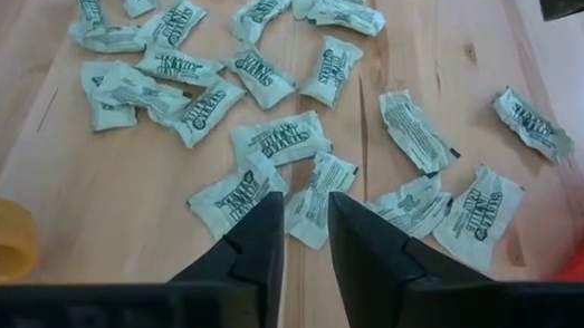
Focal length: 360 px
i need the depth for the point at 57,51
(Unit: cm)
Roughly 25.4 cm from the viewpoint.
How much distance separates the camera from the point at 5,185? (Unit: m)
The camera is 0.209 m from the point at 5,185.
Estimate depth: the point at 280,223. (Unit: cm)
The depth is 8.6 cm.
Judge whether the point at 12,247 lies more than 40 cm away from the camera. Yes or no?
No
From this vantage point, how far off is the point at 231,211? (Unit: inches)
Looks like 8.1 in.
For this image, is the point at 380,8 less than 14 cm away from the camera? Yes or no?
No
